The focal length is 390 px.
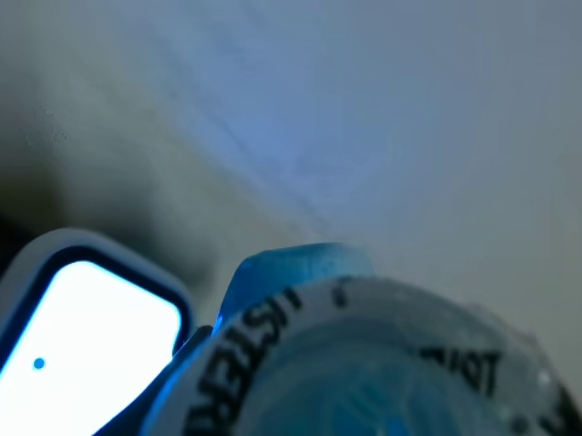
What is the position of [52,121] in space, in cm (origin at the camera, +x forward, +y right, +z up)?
(17.1, -10.3, 4.2)

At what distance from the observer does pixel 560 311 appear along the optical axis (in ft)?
1.11

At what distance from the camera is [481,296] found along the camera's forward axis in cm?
31.0

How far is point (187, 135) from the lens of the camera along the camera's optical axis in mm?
181

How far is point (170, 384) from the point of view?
6.9cm

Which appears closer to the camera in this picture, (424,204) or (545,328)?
(424,204)

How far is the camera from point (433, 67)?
165 mm

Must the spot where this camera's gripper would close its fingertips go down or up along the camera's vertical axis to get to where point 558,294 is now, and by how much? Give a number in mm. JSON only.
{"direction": "down", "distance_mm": 29}

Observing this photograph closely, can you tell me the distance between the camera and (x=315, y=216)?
0.23m

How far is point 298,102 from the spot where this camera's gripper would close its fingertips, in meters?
0.12

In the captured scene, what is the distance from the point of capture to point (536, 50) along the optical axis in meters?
0.16

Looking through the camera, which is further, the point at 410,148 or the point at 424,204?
the point at 424,204

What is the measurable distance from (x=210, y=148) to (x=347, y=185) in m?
0.07

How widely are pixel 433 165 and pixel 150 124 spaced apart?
0.14 metres

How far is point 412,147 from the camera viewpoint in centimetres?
19.6

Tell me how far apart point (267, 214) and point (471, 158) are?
0.11 m

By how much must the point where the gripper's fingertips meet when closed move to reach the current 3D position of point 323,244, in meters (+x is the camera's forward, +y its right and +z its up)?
(0.149, 0.018, 0.018)

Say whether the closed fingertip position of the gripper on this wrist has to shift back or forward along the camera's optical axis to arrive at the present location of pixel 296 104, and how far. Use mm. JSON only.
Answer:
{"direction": "forward", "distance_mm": 79}

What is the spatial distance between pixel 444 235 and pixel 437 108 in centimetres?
9.8

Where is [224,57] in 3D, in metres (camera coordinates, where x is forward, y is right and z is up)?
(0.156, -0.026, 0.064)

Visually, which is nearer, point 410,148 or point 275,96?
point 275,96

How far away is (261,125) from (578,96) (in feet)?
0.49

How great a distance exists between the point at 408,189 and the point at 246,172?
0.09m

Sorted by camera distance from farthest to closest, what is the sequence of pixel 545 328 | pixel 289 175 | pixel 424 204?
pixel 545 328, pixel 424 204, pixel 289 175

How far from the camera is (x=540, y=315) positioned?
0.34 metres

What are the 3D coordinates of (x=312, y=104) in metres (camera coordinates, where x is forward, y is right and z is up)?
(0.174, 0.010, 0.050)

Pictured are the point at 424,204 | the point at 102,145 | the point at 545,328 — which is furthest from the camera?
the point at 545,328
